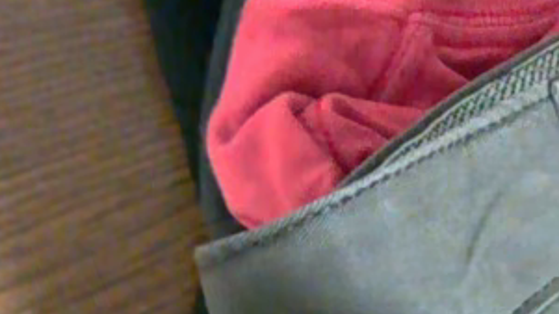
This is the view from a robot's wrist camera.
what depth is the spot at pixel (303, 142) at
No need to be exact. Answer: About 13cm.
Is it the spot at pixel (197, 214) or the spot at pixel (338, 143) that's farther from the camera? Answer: The spot at pixel (197, 214).
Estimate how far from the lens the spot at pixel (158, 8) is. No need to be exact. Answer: About 17cm.
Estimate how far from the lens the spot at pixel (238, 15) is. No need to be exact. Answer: About 15cm.
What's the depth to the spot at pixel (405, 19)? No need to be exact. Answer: About 14cm.
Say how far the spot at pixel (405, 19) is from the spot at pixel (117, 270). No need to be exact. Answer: About 9cm.
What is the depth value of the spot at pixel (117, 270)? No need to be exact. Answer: About 15cm.
